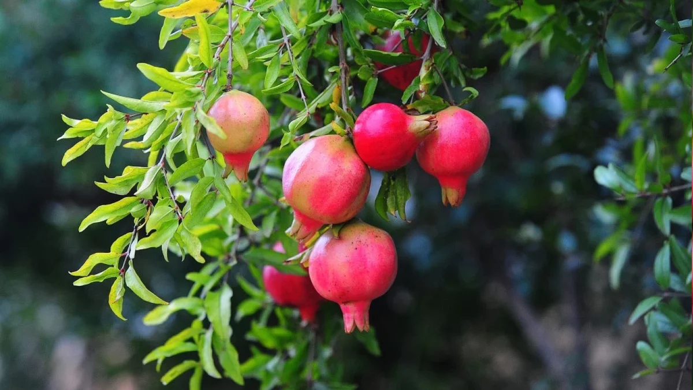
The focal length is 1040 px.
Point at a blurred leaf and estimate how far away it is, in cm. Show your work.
Location: (141, 287)
Opposite edges: (125, 271), (157, 304)
Size in pixels = √((157 - 125)² + (304 - 271)²) = 46 px
Actual size ≈ 4.2 cm
Distance = focal length · actual size / size in pixels = 1040 · 4.2 / 46 = 95.0 cm
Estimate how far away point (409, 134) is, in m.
0.943
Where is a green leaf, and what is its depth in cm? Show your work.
Location: (137, 103)
Opposite edges: (101, 92), (163, 109)
Size in pixels = √((163 - 101)² + (109 - 92)²) = 64 px
Actual size ≈ 5.8 cm
Distance = focal length · actual size / size in pixels = 1040 · 5.8 / 64 = 94.2 cm
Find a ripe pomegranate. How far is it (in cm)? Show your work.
Location: (353, 269)
Opposite edges: (346, 331), (359, 221)
Size in pixels = √((359 - 346)² + (331 - 221)²) = 111 px
Actual size ≈ 10.3 cm
Distance = focal length · actual size / size in pixels = 1040 · 10.3 / 111 = 96.5 cm
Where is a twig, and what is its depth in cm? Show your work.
Location: (294, 66)
Opposite edges: (281, 25), (308, 116)
Size in pixels = √((308 - 281)² + (116 - 25)²) = 95 px
Actual size ≈ 9.0 cm
Distance = focal length · actual size / size in pixels = 1040 · 9.0 / 95 = 98.5 cm
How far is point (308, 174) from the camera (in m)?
0.920
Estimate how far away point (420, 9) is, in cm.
101.6
